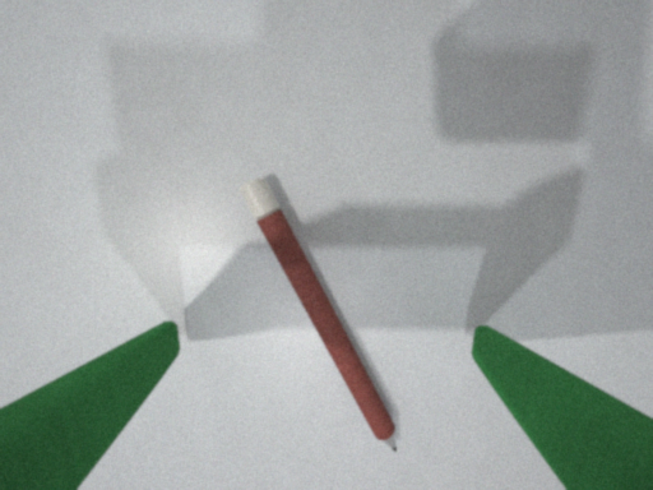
The range from the camera to the spot at pixel (453,253) is 10 centimeters.
The camera is separated from the pen near (318,306) by 10 centimeters.
From the viewpoint of this photo, the spot at pixel (95,58) is 9 centimeters away.
From the lens, the spot at pixel (309,482) is about 13 centimeters away.
The camera is separated from the spot at pixel (471,114) by 9 centimeters.
Between the spot at pixel (396,66) and the spot at pixel (496,477), the object deeper in the scene is the spot at pixel (496,477).
